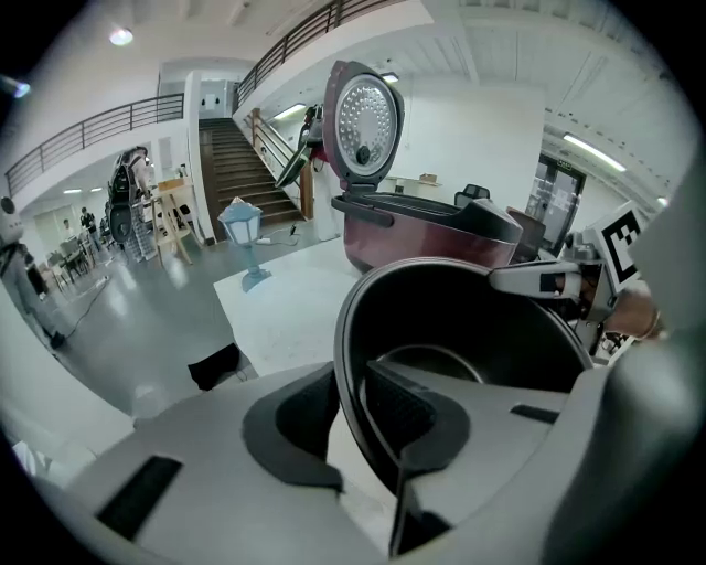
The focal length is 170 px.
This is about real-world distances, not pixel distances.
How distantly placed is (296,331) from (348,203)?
243 mm

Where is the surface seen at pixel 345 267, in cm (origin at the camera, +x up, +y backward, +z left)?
(3.7, -43.7, 2.1)

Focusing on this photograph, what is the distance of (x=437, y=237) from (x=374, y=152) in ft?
1.040

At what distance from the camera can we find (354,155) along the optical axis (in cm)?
32.8

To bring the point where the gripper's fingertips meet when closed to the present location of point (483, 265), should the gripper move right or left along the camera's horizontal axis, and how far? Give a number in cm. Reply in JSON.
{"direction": "right", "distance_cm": 18.1}

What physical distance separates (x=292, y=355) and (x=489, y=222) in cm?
32.7

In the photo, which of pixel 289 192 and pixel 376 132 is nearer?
pixel 376 132

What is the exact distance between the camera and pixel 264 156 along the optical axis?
2593 millimetres

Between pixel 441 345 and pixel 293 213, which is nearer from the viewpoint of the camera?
pixel 441 345

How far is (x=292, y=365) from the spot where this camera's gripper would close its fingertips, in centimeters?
14.8

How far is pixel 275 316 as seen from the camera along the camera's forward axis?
0.280m

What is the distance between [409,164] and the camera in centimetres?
228.1

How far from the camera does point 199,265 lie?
4.265 ft

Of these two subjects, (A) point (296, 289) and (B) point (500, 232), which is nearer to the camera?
(B) point (500, 232)

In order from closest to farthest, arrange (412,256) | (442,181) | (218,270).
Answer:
1. (412,256)
2. (218,270)
3. (442,181)

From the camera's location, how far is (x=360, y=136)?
306mm

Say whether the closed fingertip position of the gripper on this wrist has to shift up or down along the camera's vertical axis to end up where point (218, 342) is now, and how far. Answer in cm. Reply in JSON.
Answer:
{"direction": "down", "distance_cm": 28.0}

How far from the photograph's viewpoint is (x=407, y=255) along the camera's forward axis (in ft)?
0.838

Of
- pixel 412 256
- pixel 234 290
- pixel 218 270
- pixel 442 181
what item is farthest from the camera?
pixel 442 181

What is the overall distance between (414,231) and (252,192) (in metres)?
3.037

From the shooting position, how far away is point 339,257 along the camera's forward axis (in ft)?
1.581

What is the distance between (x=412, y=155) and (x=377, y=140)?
8.568 ft

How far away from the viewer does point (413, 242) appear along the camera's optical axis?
0.787 ft

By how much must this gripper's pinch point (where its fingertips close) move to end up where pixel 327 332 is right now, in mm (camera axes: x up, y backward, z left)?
(-29, -150, 51)

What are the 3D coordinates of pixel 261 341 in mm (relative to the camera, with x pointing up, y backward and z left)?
(-94, -235, 144)

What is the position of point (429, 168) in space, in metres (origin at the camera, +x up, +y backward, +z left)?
(1.735, -2.129, -1.157)

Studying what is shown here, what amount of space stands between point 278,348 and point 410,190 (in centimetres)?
271.0
